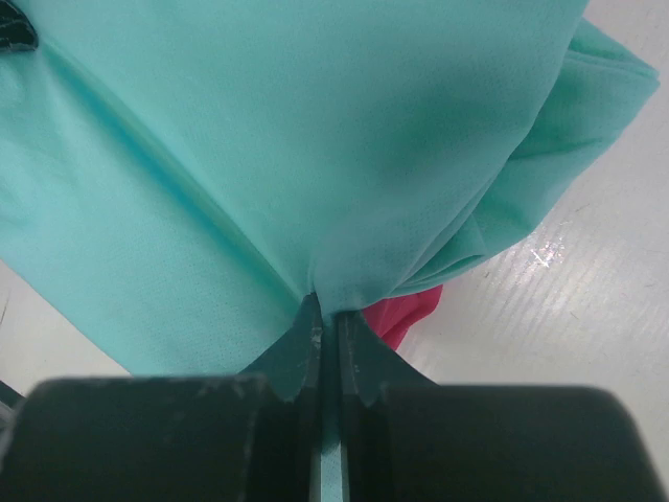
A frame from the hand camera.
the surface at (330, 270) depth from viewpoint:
5 in
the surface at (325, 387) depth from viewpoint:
4 in
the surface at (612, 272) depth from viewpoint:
7 in
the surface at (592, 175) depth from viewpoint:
7 in
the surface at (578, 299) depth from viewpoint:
7 in
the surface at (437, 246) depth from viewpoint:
6 in
